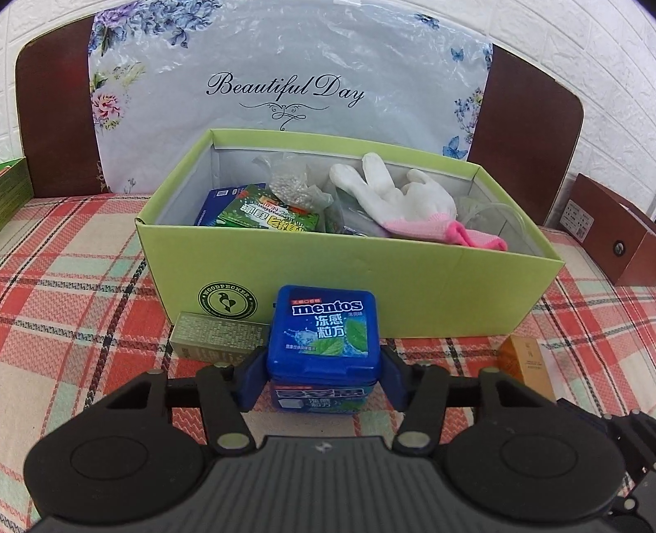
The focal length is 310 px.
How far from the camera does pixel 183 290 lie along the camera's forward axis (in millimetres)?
163

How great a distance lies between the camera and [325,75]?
280 millimetres

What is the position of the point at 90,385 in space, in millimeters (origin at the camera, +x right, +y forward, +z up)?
(-153, 142, -76)

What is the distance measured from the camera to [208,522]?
3.4cm

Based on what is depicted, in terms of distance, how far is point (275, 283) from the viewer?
165 millimetres

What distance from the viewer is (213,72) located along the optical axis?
26.1cm

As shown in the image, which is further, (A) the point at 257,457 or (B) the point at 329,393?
(B) the point at 329,393

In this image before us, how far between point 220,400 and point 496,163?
1.412 ft

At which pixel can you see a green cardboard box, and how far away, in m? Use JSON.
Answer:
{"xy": [410, 287], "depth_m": 0.173}

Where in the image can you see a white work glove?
(394,196)

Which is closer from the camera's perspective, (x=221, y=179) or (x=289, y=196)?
(x=289, y=196)

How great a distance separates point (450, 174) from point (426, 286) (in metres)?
0.171

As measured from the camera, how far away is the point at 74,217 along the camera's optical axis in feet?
0.882

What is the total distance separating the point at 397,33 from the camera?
254 mm

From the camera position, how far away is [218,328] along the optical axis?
0.172 metres

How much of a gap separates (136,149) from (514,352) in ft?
1.437

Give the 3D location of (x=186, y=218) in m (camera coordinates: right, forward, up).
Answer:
(-0.103, 0.205, 0.035)

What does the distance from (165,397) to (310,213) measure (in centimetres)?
16.4
